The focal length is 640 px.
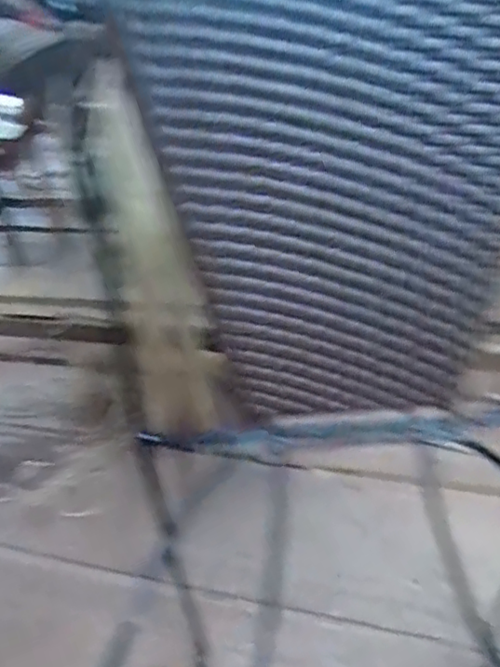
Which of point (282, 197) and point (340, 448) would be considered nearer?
point (282, 197)

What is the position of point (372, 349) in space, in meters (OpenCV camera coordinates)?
(0.112, 0.015, 0.576)

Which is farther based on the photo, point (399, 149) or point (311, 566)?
point (311, 566)

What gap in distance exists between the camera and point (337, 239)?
532 mm

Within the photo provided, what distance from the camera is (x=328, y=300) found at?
55.2cm

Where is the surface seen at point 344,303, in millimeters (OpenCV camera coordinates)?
(81, -24, 554)

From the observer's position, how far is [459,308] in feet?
1.812

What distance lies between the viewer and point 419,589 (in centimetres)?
90.0

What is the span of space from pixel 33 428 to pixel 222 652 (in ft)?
2.447

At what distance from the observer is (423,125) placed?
20.26 inches

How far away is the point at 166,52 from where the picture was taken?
0.509 m

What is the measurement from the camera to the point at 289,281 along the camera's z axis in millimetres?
543

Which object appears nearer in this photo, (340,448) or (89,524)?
(340,448)

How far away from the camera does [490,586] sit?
0.831 meters

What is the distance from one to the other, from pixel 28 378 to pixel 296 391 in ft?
3.788

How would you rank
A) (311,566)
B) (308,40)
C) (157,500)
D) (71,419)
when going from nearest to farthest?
(308,40) → (311,566) → (157,500) → (71,419)

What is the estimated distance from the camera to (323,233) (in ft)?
1.737

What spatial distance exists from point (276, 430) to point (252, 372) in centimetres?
6.5

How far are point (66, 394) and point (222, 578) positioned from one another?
665 millimetres

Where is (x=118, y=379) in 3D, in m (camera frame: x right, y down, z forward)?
(-0.296, 0.106, 1.454)

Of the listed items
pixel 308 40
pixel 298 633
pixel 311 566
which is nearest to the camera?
pixel 308 40

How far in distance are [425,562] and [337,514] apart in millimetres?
157

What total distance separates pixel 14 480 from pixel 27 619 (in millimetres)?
342
